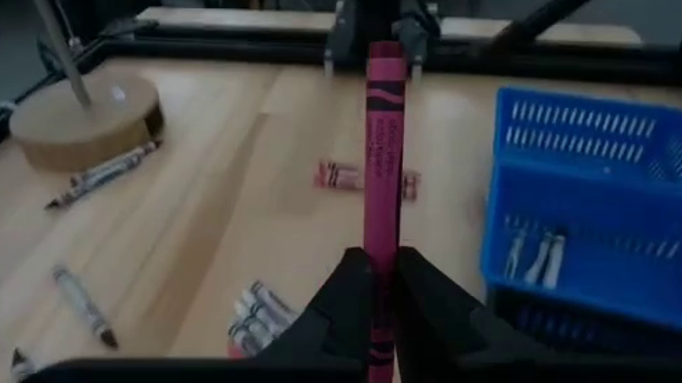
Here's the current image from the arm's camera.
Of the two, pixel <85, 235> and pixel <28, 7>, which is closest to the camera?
pixel <85, 235>
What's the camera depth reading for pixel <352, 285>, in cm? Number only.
8.3
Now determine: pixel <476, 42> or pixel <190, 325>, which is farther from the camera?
pixel <476, 42>
